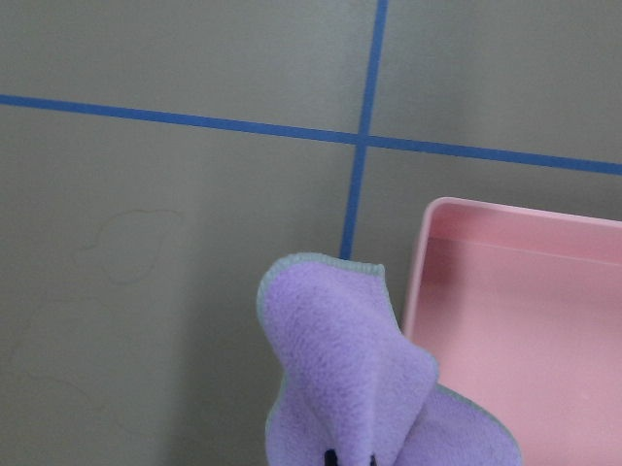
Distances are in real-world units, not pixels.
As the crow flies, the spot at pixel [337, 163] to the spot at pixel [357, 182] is 0.025 m.
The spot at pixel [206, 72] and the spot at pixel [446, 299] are 0.309 m apart.
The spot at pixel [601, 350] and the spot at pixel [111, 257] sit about 0.433 m from each other.
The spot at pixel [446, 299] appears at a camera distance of 0.385 m.
